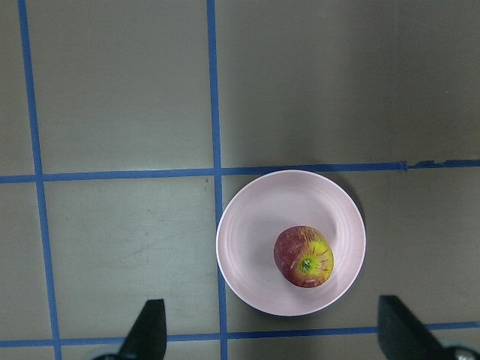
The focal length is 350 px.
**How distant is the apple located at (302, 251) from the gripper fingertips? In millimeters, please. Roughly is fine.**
259

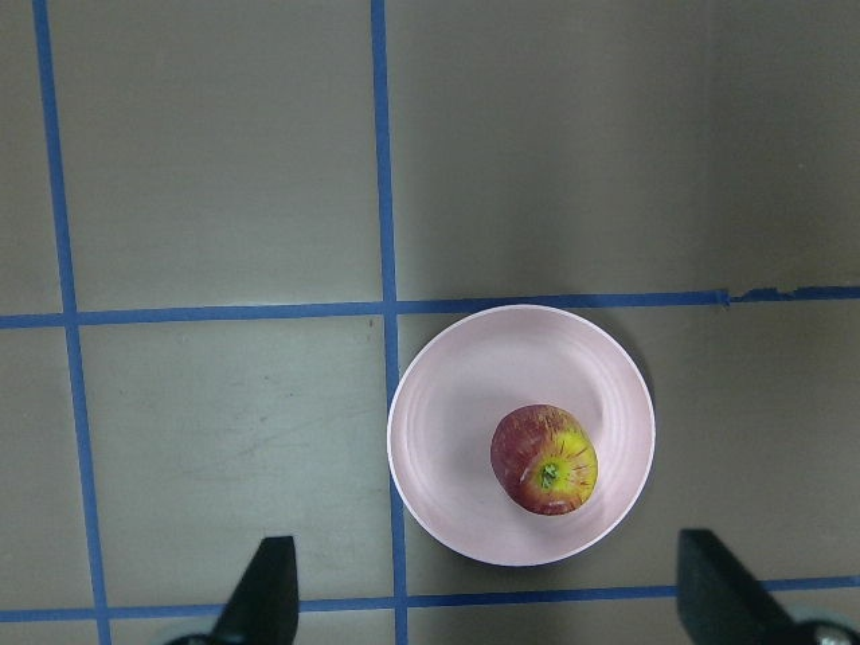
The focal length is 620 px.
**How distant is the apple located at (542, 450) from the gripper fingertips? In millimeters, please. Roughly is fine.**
258

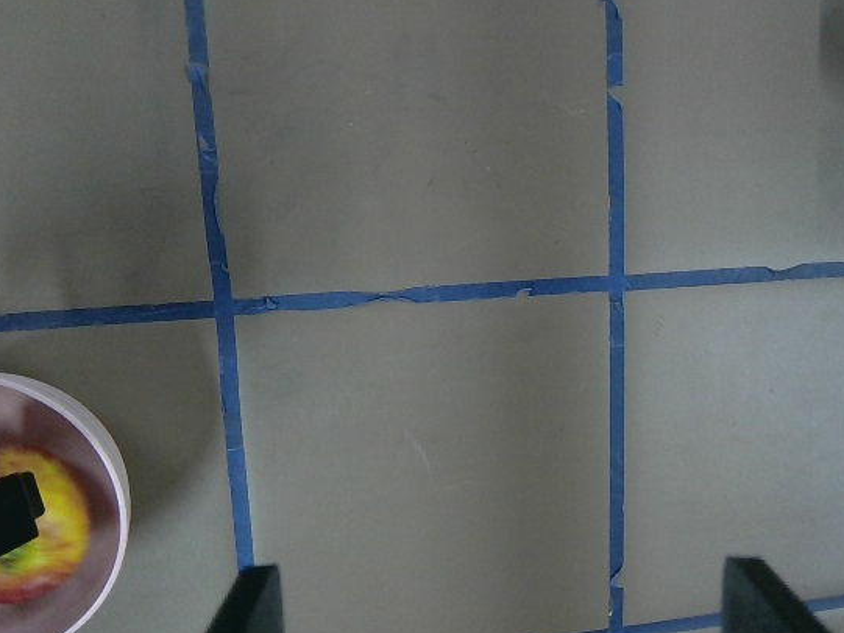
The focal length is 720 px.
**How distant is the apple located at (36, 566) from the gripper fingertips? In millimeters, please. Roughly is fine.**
317

